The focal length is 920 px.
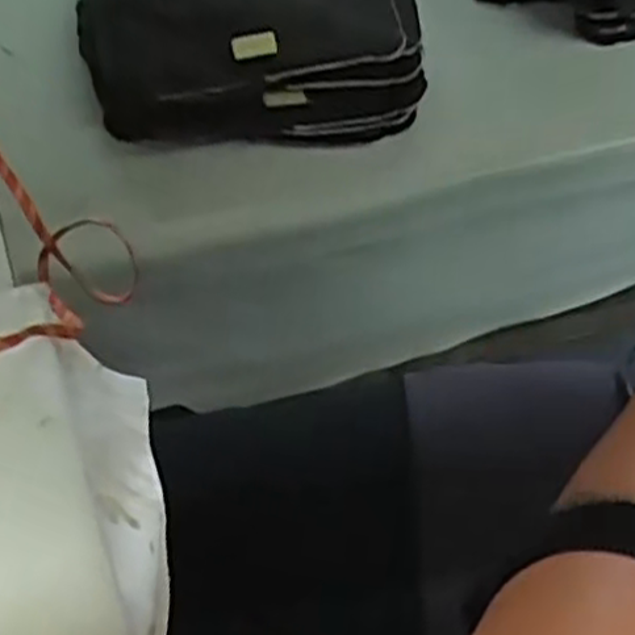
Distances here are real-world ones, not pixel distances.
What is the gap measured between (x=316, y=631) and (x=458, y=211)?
32.7cm

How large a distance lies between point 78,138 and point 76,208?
52mm

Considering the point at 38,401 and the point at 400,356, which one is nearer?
the point at 38,401

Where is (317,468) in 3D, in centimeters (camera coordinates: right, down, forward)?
(0.0, 6.9, 41.7)

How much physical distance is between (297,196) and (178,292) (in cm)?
11.0

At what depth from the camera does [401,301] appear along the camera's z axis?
758 mm

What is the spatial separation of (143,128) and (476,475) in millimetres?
321

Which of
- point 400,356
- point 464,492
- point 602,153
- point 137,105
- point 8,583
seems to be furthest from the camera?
point 400,356

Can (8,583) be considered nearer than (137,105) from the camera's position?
Yes

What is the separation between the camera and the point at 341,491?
410mm

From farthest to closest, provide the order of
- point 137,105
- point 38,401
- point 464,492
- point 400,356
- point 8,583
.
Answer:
point 400,356 > point 137,105 > point 464,492 > point 38,401 > point 8,583

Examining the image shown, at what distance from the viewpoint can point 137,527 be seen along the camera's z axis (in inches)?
12.45

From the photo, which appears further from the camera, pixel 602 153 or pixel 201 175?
pixel 602 153

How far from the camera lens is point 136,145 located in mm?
587

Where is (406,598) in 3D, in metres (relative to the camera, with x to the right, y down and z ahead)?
(0.041, 0.128, 0.414)

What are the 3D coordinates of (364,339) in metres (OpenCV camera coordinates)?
(0.041, 0.020, 0.803)

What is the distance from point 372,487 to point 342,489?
14 millimetres

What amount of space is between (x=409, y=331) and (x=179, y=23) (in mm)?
349

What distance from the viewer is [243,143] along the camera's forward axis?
597 millimetres

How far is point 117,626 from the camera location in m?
0.258

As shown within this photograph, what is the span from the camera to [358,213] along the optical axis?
0.626 meters

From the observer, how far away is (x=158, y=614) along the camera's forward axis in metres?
0.298

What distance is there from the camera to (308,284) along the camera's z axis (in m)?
0.669
